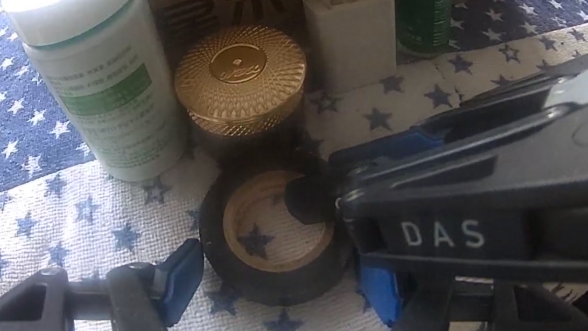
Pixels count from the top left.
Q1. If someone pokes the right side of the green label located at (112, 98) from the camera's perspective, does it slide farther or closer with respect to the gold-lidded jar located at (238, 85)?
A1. Farther.

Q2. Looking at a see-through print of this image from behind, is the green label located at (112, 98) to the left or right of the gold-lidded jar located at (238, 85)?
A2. Right.

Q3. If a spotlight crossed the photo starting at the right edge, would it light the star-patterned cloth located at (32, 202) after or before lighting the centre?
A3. After.

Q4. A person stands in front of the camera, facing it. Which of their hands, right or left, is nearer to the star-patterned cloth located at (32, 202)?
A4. Right.

